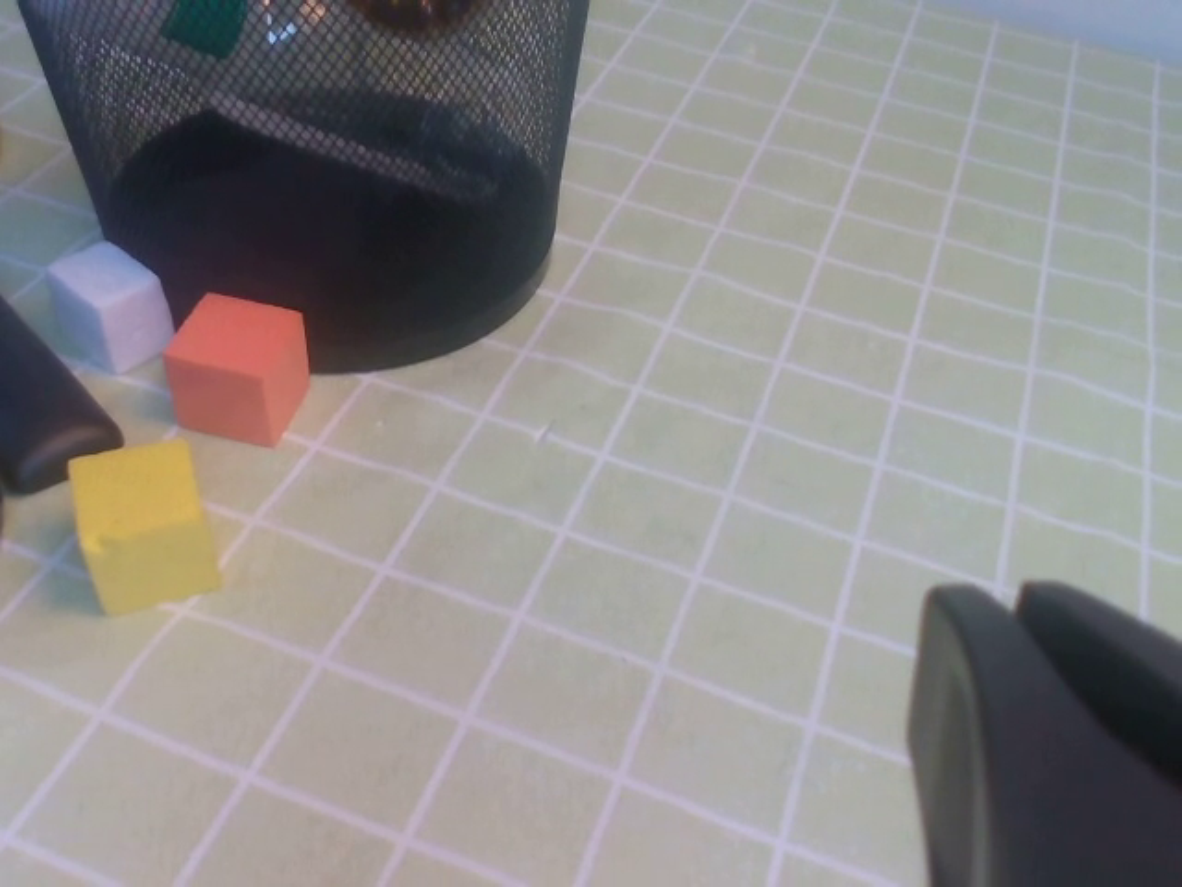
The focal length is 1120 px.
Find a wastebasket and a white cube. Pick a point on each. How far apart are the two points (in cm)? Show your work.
Wastebasket: pixel (342, 161), depth ≈ 37.0 cm
White cube: pixel (108, 300), depth ≈ 39.1 cm
Gap in the image plane ≈ 9.5 cm
Depth gap = 39.1 - 37.0 = 2.1 cm
Straight-line distance = √(gap in the image plane² + depth gap²) = √(9.5² + 2.1²) = 9.7 cm
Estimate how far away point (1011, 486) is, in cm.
43.8
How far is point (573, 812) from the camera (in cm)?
31.6
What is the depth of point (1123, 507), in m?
0.44
